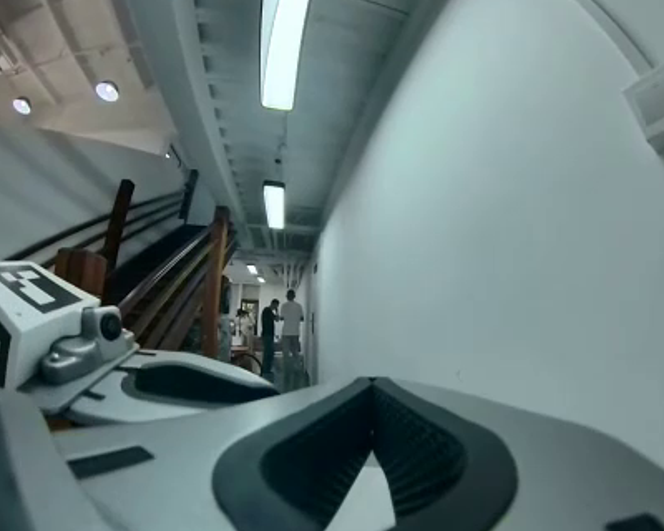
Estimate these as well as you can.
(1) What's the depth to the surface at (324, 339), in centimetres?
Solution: About 244.2 cm from the camera.
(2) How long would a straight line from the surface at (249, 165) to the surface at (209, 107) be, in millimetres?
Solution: I'd say 818 mm.
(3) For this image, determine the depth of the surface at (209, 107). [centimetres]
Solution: It's 155.4 cm away.
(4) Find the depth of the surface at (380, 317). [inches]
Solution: 41.5 in.
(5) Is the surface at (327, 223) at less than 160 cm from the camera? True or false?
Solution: false
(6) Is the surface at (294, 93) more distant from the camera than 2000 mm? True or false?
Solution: false
